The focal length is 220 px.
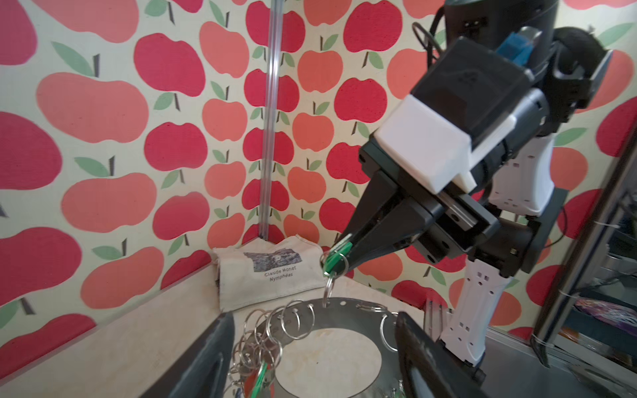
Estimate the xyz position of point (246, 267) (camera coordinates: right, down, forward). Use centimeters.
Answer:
(-20.5, 20.6, 67.7)

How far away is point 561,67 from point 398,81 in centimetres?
57.6

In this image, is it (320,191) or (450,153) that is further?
(320,191)

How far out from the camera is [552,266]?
0.618 metres

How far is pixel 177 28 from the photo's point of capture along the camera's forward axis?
59.2 cm

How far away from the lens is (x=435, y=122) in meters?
0.082

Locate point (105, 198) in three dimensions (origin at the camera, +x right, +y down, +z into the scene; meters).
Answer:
(-0.495, 0.009, 0.530)

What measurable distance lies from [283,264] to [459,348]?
48.8 cm

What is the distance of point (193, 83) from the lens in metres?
0.660

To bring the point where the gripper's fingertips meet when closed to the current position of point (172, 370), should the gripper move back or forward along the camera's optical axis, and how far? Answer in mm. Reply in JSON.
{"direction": "back", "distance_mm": 29}

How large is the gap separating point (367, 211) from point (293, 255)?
65.1 centimetres

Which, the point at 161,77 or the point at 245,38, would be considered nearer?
the point at 161,77

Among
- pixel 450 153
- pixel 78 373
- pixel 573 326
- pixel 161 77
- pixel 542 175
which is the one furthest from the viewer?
pixel 573 326

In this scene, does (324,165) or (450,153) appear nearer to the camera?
(450,153)

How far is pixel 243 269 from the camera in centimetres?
66.9

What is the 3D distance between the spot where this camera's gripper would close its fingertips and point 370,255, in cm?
8.0

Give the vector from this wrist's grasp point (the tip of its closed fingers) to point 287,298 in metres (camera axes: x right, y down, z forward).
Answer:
(-0.082, 0.252, 0.608)

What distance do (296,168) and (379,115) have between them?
1.255ft

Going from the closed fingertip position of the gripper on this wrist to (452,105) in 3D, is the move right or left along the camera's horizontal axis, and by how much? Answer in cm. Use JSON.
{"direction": "right", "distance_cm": 5.0}

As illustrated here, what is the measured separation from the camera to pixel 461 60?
0.262ft

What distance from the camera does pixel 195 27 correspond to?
63.3 cm

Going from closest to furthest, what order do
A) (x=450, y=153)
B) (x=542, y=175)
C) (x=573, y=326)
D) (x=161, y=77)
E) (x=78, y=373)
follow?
(x=450, y=153) → (x=542, y=175) → (x=78, y=373) → (x=161, y=77) → (x=573, y=326)

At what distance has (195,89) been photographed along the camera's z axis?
66.8cm

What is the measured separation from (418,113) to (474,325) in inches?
18.53

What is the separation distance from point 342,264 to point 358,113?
712 mm

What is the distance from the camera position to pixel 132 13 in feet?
1.662

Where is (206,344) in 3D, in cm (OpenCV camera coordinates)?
(-3.5, 4.6, 7.4)
